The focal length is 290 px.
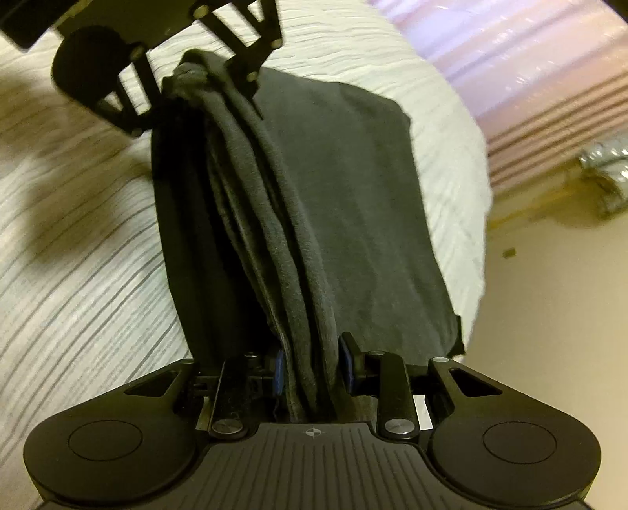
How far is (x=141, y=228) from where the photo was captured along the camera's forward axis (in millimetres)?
179

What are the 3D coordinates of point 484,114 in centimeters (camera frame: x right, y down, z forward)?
(102.7, -96.2, 134.9)

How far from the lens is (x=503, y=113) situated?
1268 mm

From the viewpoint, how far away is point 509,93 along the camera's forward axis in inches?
45.67

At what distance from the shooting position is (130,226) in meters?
0.175

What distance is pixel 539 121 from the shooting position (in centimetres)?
113.8

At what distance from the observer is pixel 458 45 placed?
3.752 ft

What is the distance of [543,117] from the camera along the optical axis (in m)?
1.105

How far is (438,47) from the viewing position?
48.07 inches

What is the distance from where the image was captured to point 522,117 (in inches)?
47.16
